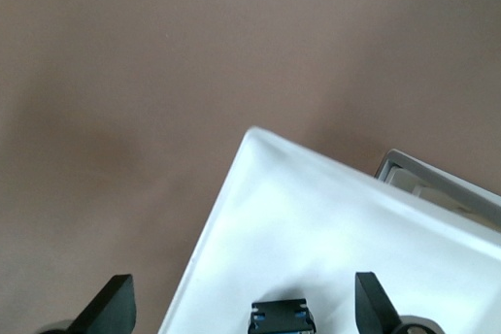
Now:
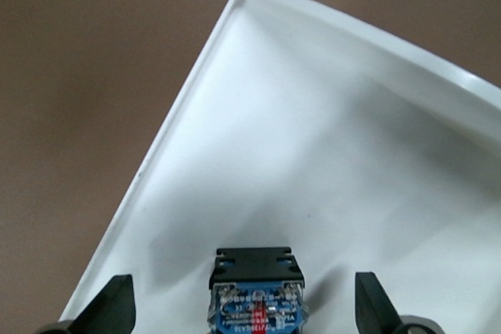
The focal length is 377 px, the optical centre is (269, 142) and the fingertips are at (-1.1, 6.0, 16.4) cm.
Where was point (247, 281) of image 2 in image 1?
[274, 333]
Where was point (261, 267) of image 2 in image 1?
[284, 320]
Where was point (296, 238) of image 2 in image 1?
[309, 292]
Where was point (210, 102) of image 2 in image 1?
[237, 206]
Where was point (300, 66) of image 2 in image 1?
[300, 175]
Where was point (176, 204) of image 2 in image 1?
[219, 275]
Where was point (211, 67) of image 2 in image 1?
[236, 183]
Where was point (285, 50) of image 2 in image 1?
[288, 166]
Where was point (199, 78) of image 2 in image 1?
[228, 191]
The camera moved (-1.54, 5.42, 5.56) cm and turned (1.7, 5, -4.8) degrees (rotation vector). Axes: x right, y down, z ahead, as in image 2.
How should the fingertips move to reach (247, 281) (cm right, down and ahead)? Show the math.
Match in image 1: (274, 333)
Lens distortion: small
Without the rotation = (274, 333) rotated by (-1.7, -5, 4.8) degrees = (224, 347)
Disparity in y = 347 − 281 = 66 px
Pixels from centre = 347 − 142 = 205 px
Depth = (focal length × move down − pixels from centre × move ahead) / disparity = (377 × 5.42 − 205 × 5.56) / 66 = (2043.34 − 1139.8) / 66 = 903.54 / 66 = 13.7 cm
Right of the camera = (x − centre x) × depth / focal length = (247 − 269) × 13.7 / 377 = -0.8 cm
Down from the camera = (y − centre y) × depth / focal length = (281 − 142) × 13.7 / 377 = 5.1 cm
From the fingertips = (right, down, depth) − fingertips = (-0.8, 5.1, 13.7) − (-1.1, 6.0, 16.4) = (0.3, -0.9, -2.7) cm
If I closed now, would that point be between the fingertips? maybe
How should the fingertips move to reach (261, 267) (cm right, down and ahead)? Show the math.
Match in image 1: (284, 320)
Lens distortion: small
Without the rotation = (284, 320) rotated by (-1.7, -5, 4.8) degrees = (235, 334)
Disparity in y = 334 − 267 = 67 px
Pixels from centre = 334 − 142 = 192 px
Depth = (focal length × move down − pixels from centre × move ahead) / disparity = (377 × 5.42 − 192 × 5.56) / 67 = (2043.34 − 1067.52) / 67 = 975.82 / 67 = 14.6 cm
Right of the camera = (x − centre x) × depth / focal length = (261 − 269) × 14.6 / 377 = -0.3 cm
Down from the camera = (y − centre y) × depth / focal length = (267 − 142) × 14.6 / 377 = 4.8 cm
From the fingertips = (right, down, depth) − fingertips = (-0.3, 4.8, 14.6) − (-1.1, 6.0, 16.4) = (0.8, -1.2, -1.8) cm
If I closed now, would that point be between the fingertips? maybe
